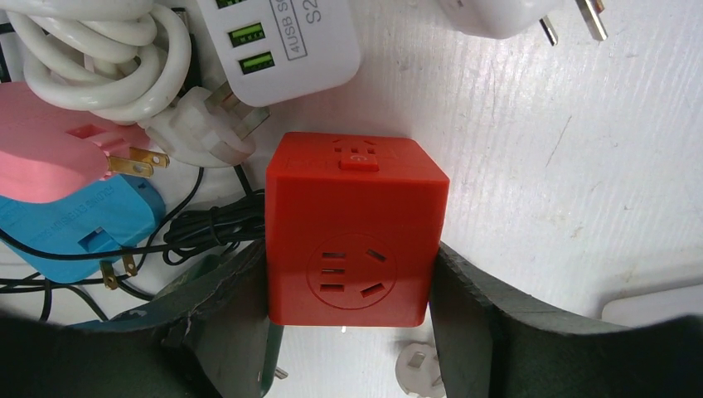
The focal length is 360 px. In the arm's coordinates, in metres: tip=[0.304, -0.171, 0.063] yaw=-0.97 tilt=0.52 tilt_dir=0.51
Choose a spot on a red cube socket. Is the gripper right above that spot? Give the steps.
Red cube socket: at (352, 224)
Spot straight below the gripper: (353, 247)
Offset right in the image: about -0.001 m
Offset up in the image: about 0.024 m
Image right, in the arm's axes = (cos(yaw), sin(yaw)) = (cos(-0.97), sin(-0.97)) = (0.565, -0.825)
Image up, in the arm's axes = (-sin(yaw), cos(yaw)) = (0.825, 0.565)
Move = offset right * image right + offset up * image up = -0.001 * (0.565, -0.825) + 0.024 * (0.825, 0.565) = (0.019, 0.014) m
Goal = tip + move = (0.304, -0.171) + (0.019, 0.014) = (0.323, -0.157) m
Length of the move = sqrt(0.019^2 + 0.014^2) = 0.024 m
Lined up (within 0.02 m)? 0.024 >= 0.02, so no
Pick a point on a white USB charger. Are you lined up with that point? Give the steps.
White USB charger: at (278, 42)
Spot straight below the gripper: (353, 247)
Offset right in the image: about -0.025 m
Offset up in the image: about 0.077 m
Image right, in the arm's axes = (cos(yaw), sin(yaw)) = (cos(-0.97), sin(-0.97)) = (0.565, -0.825)
Image up, in the arm's axes = (-sin(yaw), cos(yaw)) = (0.825, 0.565)
Move = offset right * image right + offset up * image up = -0.025 * (0.565, -0.825) + 0.077 * (0.825, 0.565) = (0.049, 0.064) m
Goal = tip + move = (0.304, -0.171) + (0.049, 0.064) = (0.353, -0.107) m
Length of the move = sqrt(0.049^2 + 0.064^2) = 0.081 m
Lined up (within 0.02 m)? 0.081 >= 0.02, so no
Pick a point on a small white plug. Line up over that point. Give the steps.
Small white plug: at (419, 365)
Spot straight below the gripper: (353, 247)
Offset right in the image: about 0.039 m
Offset up in the image: about -0.093 m
Image right, in the arm's axes = (cos(yaw), sin(yaw)) = (cos(-0.97), sin(-0.97)) = (0.565, -0.825)
Image up, in the arm's axes = (-sin(yaw), cos(yaw)) = (0.825, 0.565)
Move = offset right * image right + offset up * image up = 0.039 * (0.565, -0.825) + (-0.093) * (0.825, 0.565) = (-0.055, -0.085) m
Goal = tip + move = (0.304, -0.171) + (-0.055, -0.085) = (0.249, -0.256) m
Length of the move = sqrt((-0.055)^2 + (-0.085)^2) = 0.101 m
Lined up to begin with (within 0.02 m)? 0.101 >= 0.02, so no
